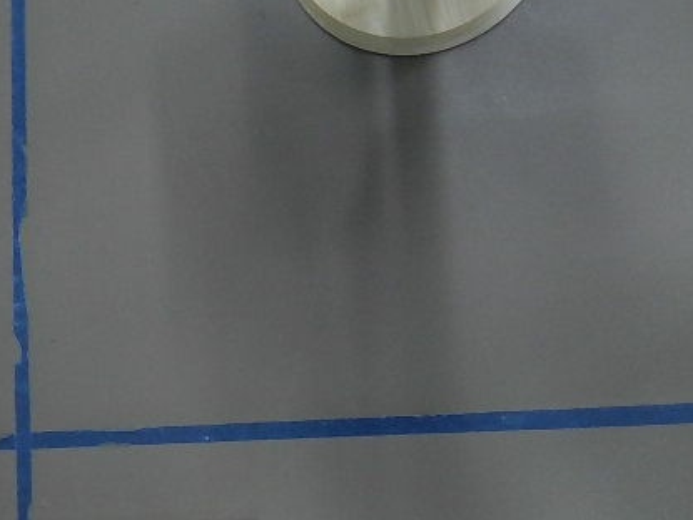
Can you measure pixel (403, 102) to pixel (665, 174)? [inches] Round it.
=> 6
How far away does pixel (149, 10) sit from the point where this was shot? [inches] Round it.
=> 18
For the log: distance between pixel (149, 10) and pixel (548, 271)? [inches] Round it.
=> 11
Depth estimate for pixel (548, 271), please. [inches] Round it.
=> 16
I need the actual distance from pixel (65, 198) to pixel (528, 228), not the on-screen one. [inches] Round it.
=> 11
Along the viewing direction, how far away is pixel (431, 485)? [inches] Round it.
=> 16
